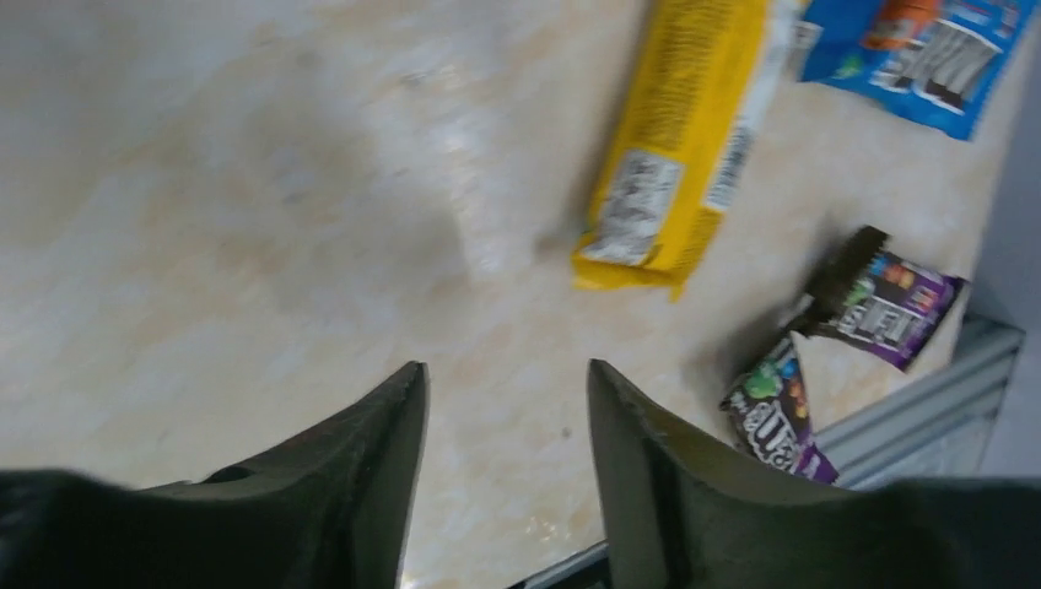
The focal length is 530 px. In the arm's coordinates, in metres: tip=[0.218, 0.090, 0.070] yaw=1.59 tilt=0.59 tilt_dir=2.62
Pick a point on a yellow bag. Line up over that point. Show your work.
Yellow bag: pixel (710, 66)
Where the gripper would land: (458, 298)
Error right in the image: about 0.083 m
Error up in the image: about 0.082 m
Image right, in the arm's axes = (cos(yaw), sin(yaw)) = (cos(1.59), sin(1.59)) = (-0.019, 1.000)
Image up, in the arm's axes = (-sin(yaw), cos(yaw)) = (-1.000, -0.019)
Move = error right * image right + error up * image up = 0.083 * (-0.019, 1.000) + 0.082 * (-1.000, -0.019) = (-0.084, 0.081) m
Target = tip + move = (0.218, 0.090) + (-0.084, 0.081) = (0.134, 0.171) m
Distance to move = sqrt((-0.084)^2 + 0.081^2) = 0.117 m
Lined up to begin with (within 0.02 m)? 0.117 >= 0.02, so no
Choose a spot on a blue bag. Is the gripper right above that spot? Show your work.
Blue bag: pixel (909, 52)
Where the gripper would land: (458, 298)
Error right in the image: about 0.166 m
Error up in the image: about 0.090 m
Image right, in the arm's axes = (cos(yaw), sin(yaw)) = (cos(1.59), sin(1.59)) = (-0.019, 1.000)
Image up, in the arm's axes = (-sin(yaw), cos(yaw)) = (-1.000, -0.019)
Move = error right * image right + error up * image up = 0.166 * (-0.019, 1.000) + 0.090 * (-1.000, -0.019) = (-0.093, 0.164) m
Target = tip + move = (0.218, 0.090) + (-0.093, 0.164) = (0.125, 0.254) m
Distance to move = sqrt((-0.093)^2 + 0.164^2) = 0.189 m
Lined up (within 0.02 m)? 0.189 >= 0.02, so no
